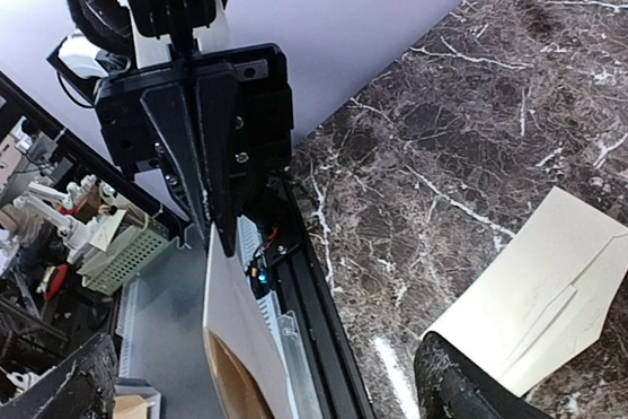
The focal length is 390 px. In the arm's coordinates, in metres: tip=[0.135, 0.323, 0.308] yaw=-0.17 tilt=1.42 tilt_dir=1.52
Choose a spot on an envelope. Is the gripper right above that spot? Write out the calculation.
Envelope: at (534, 310)
Going straight down, the gripper lands: below the picture
Offset right in the picture ≈ 0.079 m
Offset up in the picture ≈ 0.098 m
Picture right, in the arm's axes = (cos(yaw), sin(yaw)) = (cos(-0.17), sin(-0.17)) = (0.986, -0.169)
Picture up, in the arm's axes = (-sin(yaw), cos(yaw)) = (0.169, 0.986)
Move = offset right · picture right + offset up · picture up = 0.079 · (0.986, -0.169) + 0.098 · (0.169, 0.986) = (0.094, 0.083) m
Goal = tip + move = (0.135, 0.323) + (0.094, 0.083) = (0.229, 0.406) m
Distance to move = √(0.094² + 0.083²) = 0.125 m
Lined up (within 0.02 m)? 0.125 ≥ 0.02, so no
